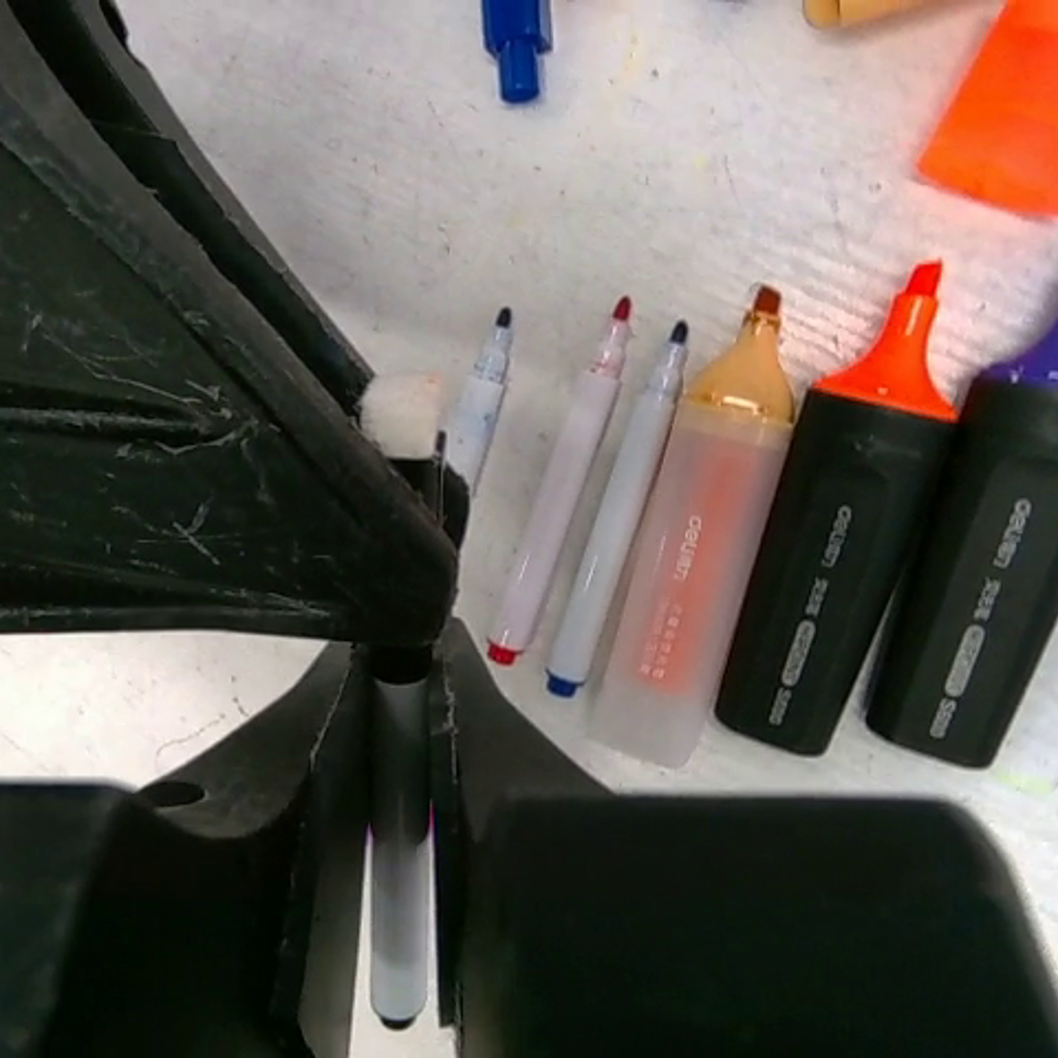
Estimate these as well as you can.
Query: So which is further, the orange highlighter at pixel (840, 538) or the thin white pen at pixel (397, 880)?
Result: The orange highlighter.
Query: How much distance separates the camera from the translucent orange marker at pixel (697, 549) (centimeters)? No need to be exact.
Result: 18 centimeters.
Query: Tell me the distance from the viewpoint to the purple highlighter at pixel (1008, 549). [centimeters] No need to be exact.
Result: 16 centimeters.
